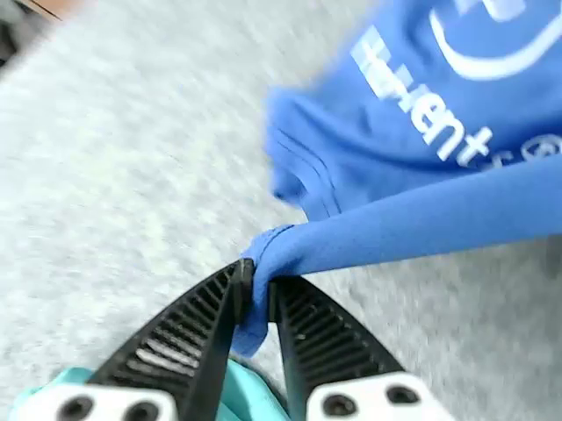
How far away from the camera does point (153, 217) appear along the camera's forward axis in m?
0.299

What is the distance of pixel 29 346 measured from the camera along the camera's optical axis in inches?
13.23

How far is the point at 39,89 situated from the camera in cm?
35.4

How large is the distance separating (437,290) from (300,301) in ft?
0.439

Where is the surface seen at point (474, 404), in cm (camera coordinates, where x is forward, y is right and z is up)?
(20.3, 10.4, -10.1)

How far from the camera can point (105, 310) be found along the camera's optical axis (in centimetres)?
30.7

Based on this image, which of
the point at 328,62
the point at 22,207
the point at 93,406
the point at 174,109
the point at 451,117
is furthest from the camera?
the point at 22,207

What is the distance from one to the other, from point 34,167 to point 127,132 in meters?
0.103

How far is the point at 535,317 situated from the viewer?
0.645ft

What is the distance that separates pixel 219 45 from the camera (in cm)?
28.6

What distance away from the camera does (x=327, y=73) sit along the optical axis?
0.252 metres

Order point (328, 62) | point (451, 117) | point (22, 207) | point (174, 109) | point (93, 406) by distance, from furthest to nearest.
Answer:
point (22, 207) → point (174, 109) → point (328, 62) → point (451, 117) → point (93, 406)

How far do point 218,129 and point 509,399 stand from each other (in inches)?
9.13

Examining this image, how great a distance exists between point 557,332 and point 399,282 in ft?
0.248

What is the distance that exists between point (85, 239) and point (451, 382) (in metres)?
0.276

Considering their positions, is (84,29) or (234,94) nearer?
(234,94)

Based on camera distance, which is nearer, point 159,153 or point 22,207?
point 159,153

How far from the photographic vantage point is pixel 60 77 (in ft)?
1.134

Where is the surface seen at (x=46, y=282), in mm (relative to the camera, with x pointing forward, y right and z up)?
(336, -186, -64)

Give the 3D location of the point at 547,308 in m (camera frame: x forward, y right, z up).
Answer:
(0.195, 0.135, -0.050)

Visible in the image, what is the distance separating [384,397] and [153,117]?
0.278 m

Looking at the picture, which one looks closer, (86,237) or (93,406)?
(93,406)

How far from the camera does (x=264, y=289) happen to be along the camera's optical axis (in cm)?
12.4
